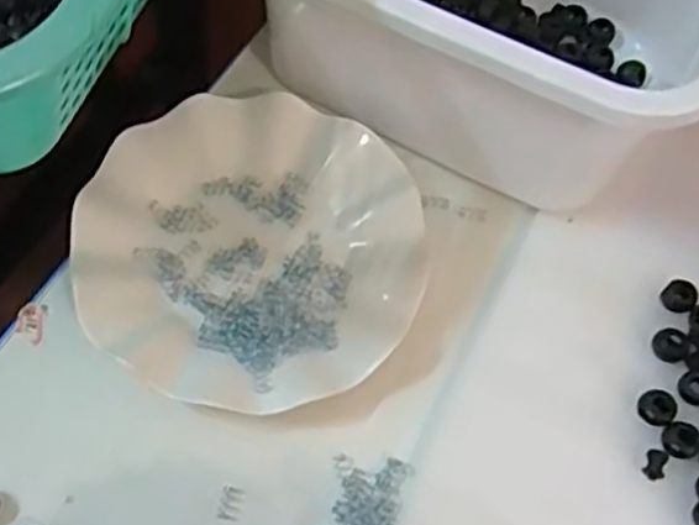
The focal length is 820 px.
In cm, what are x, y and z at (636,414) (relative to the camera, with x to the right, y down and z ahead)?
(14.2, 7.8, 42.9)

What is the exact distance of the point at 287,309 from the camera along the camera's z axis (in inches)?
16.97

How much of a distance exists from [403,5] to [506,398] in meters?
0.20

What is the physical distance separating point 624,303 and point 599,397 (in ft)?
0.19

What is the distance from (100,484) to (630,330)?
0.28m

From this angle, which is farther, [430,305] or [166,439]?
[430,305]

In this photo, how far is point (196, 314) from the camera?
42.3 centimetres

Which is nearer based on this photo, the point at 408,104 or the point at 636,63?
the point at 408,104

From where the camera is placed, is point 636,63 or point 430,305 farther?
point 636,63

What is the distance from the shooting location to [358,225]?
459 millimetres

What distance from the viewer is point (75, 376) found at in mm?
405

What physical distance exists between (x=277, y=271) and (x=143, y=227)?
3.03 inches

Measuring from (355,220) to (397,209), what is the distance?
0.93 inches

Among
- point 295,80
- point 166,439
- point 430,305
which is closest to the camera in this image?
point 166,439

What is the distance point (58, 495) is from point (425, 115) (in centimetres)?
27.4

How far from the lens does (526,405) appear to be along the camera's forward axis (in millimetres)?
431

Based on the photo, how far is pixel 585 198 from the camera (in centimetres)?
47.6

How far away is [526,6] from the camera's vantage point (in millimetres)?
542

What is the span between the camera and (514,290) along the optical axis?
461 mm

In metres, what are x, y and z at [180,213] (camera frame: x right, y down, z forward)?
(-0.095, -0.027, 0.452)

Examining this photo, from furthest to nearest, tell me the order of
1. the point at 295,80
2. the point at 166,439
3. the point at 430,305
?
the point at 295,80 → the point at 430,305 → the point at 166,439

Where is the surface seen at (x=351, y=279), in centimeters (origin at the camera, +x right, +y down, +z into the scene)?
(-0.1, 1.0, 44.4)

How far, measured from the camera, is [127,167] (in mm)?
446
